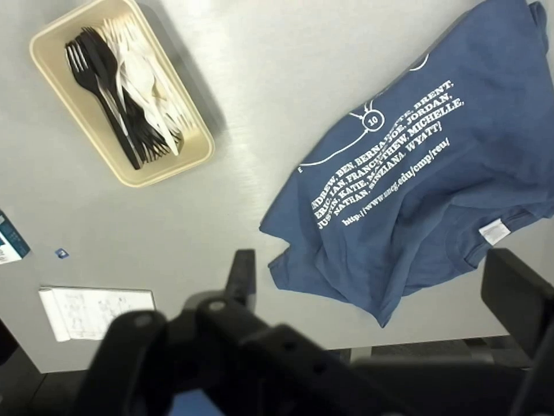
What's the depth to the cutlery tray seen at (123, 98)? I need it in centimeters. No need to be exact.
The cutlery tray seen at (123, 98) sits about 57 cm away.

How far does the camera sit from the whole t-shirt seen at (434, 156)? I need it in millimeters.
About 576 mm.

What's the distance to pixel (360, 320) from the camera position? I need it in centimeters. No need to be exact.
77 cm from the camera.

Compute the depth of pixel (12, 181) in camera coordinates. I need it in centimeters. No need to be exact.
That's 67 cm.

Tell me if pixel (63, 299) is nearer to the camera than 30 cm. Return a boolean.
false

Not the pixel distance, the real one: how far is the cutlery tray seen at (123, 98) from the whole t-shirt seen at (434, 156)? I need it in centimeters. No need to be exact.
It's about 43 cm.

